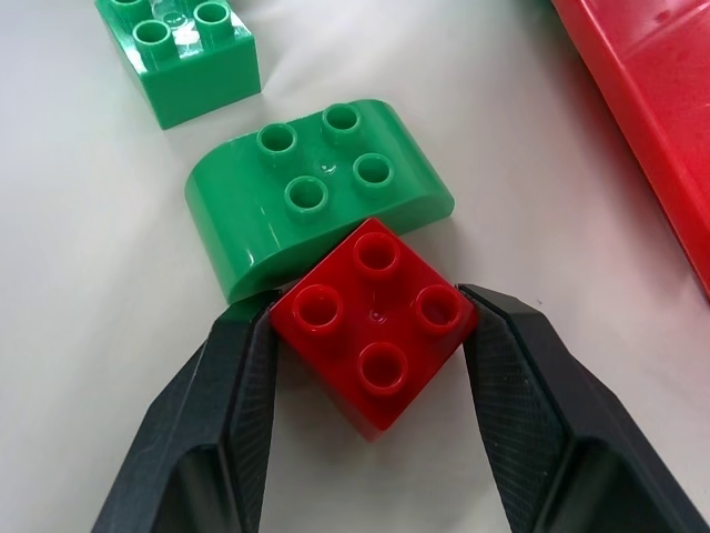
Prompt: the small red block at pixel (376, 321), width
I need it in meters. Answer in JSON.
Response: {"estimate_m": 0.03}

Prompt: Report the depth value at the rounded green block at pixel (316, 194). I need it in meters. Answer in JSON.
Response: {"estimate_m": 0.09}

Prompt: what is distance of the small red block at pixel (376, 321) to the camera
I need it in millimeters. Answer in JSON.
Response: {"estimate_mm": 85}

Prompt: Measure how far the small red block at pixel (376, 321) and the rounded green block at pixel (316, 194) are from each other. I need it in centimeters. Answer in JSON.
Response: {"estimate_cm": 3}

